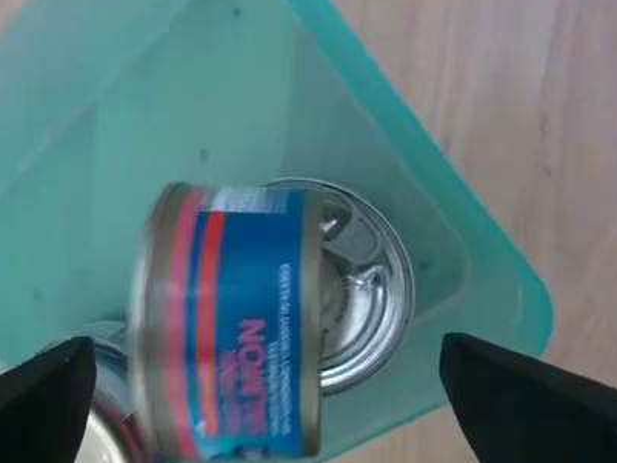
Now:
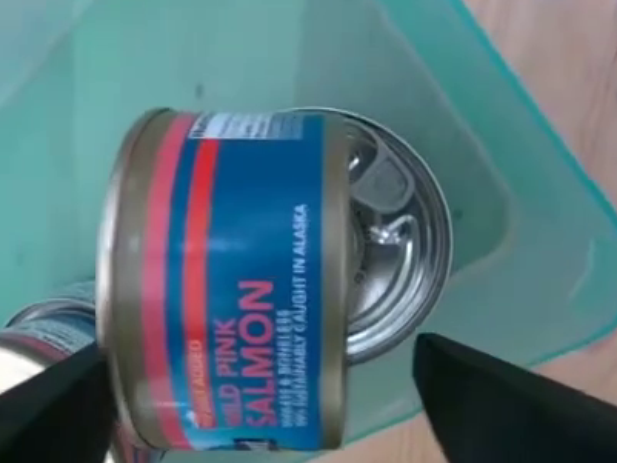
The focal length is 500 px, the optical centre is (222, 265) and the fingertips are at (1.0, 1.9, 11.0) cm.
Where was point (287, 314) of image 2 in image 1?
[276, 344]
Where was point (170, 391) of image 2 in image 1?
[185, 406]
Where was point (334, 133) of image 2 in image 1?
[312, 206]
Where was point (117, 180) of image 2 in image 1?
[149, 242]
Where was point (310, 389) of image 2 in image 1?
[293, 404]
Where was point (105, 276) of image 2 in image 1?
[141, 315]
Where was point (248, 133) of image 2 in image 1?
[246, 207]
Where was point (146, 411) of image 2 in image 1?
[166, 421]
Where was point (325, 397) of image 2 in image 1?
[305, 411]
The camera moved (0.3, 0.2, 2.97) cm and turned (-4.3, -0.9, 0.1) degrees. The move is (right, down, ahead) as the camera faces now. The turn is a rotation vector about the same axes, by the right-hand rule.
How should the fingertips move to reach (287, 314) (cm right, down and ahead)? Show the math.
Same point in image 1: (276, 344)
Lens distortion: small
Without the rotation = (276, 344) rotated by (4.3, 0.9, -0.1) degrees = (284, 306)
Parallax in y = 306 - 314 = -8 px, too small to triangulate
Depth ≈ 8.7 cm
Right of the camera = (x - centre x) * depth / focal length = (287 - 222) * 8.7 / 500 = 1.1 cm
Down from the camera = (y - centre y) * depth / focal length = (314 - 265) * 8.7 / 500 = 0.9 cm
Offset = (right, down, depth) - fingertips = (1.1, 0.9, 8.7) - (1.0, 1.9, 11.0) = (0.1, -1.0, -2.3) cm
Would closing now pinch that exact spot? maybe
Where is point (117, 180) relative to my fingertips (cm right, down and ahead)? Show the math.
Same point in image 1: (149, 242)
Lens distortion: small
Without the rotation = (149, 242) rotated by (4.3, 0.9, -0.1) degrees = (157, 204)
Parallax in x = 157 - 117 = 40 px
Pixels from centre = 157 - 222 = -65 px
Depth = (focal length * move right - pixels from centre * move ahead) / parallax = (500 * 0.3 - (-65) * 2.97) / 40 = (150 - (-193.05)) / 40 = 343.05 / 40 = 8.6 cm
Right of the camera = (x - centre x) * depth / focal length = (117 - 222) * 8.6 / 500 = -1.8 cm
Down from the camera = (y - centre y) * depth / focal length = (180 - 265) * 8.6 / 500 = -1.5 cm
Offset = (right, down, depth) - fingertips = (-1.8, -1.5, 8.6) - (1.0, 1.9, 11.0) = (-2.8, -3.4, -2.4) cm
Would closing now pinch that exact spot? no
